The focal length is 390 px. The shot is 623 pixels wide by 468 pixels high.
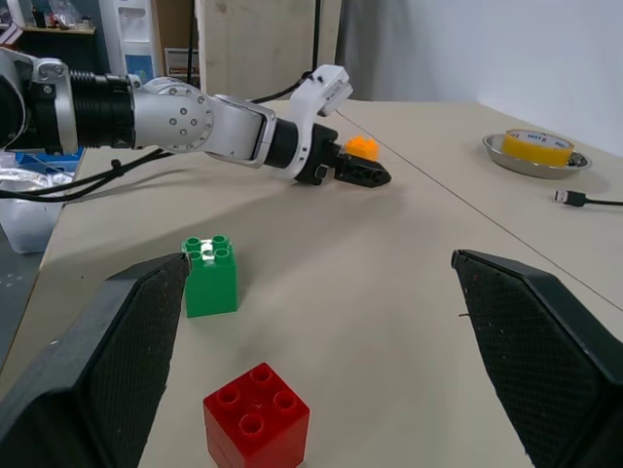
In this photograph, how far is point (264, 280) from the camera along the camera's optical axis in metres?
0.283

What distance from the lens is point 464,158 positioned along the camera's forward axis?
0.563 meters

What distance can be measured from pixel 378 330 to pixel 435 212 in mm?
199

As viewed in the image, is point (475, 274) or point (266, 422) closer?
point (475, 274)

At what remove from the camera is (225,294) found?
245 mm

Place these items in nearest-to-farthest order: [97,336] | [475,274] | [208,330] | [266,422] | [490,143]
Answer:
1. [97,336]
2. [475,274]
3. [266,422]
4. [208,330]
5. [490,143]

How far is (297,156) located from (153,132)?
0.450ft

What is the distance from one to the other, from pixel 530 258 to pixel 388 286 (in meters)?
0.148

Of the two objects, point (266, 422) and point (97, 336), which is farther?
point (266, 422)

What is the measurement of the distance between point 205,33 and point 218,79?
0.130 meters

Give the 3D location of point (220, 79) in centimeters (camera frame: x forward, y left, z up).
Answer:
(117.5, 25.9, 46.6)

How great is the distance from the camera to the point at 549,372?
0.066m

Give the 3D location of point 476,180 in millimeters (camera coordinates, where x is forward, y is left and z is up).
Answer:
(490, -219, 65)

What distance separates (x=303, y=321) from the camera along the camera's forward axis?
252 millimetres

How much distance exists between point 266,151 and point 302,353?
0.206 meters

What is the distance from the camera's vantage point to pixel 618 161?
62.1 cm

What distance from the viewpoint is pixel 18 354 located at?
21.0 cm

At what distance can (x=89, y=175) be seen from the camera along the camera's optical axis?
399 mm

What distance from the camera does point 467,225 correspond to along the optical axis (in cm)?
38.5

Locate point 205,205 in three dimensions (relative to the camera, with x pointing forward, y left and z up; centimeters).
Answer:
(36.8, 9.5, 2.6)

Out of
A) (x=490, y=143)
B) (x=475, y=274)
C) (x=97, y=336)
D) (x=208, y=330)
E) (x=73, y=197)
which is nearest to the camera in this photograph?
(x=97, y=336)

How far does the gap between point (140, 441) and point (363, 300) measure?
21.6cm
